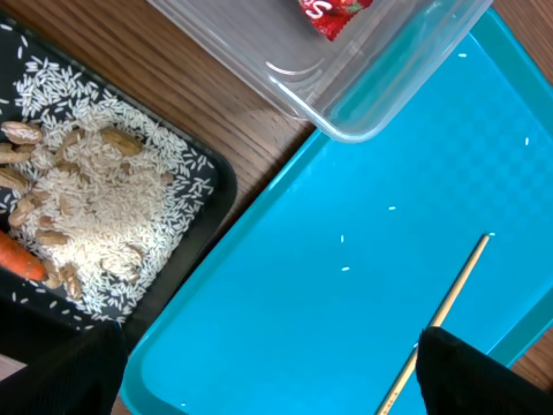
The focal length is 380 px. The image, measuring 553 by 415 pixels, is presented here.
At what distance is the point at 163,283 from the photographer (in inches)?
11.12

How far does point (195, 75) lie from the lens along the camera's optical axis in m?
0.257

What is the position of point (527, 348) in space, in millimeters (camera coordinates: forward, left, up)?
(359, -242, -136)

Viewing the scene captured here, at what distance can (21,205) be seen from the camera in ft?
0.814

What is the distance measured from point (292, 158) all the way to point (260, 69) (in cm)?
6.5

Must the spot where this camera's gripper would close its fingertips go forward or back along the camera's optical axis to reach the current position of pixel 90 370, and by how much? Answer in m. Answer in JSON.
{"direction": "back", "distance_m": 0.018}

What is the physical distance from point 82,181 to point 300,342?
0.708 feet

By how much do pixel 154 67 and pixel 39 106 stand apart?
0.078 metres

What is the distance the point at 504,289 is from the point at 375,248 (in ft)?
0.480

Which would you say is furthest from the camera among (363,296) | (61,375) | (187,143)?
(363,296)

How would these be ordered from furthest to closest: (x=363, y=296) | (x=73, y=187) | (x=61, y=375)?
1. (x=363, y=296)
2. (x=73, y=187)
3. (x=61, y=375)

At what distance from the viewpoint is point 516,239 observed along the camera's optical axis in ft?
1.119

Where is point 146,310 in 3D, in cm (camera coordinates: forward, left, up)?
(28.3, 9.9, -7.8)

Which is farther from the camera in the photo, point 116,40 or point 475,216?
point 475,216

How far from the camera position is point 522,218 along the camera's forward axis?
0.336 meters

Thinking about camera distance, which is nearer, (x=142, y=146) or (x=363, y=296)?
(x=142, y=146)

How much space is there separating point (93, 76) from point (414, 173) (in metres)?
0.245

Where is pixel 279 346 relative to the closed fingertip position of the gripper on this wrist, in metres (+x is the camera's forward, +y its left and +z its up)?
(0.227, -0.004, -0.086)

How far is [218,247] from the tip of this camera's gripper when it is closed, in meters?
0.185

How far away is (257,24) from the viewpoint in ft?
0.828

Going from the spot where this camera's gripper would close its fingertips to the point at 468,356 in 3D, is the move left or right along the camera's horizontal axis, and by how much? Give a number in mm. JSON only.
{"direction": "right", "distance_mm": 40}

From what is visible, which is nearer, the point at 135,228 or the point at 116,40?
the point at 116,40

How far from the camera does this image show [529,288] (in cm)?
36.0

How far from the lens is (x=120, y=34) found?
0.241 m

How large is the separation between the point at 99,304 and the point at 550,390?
46.7cm

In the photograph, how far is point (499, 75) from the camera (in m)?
0.295

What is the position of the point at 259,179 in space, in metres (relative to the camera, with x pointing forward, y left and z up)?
(0.284, 0.013, 0.021)
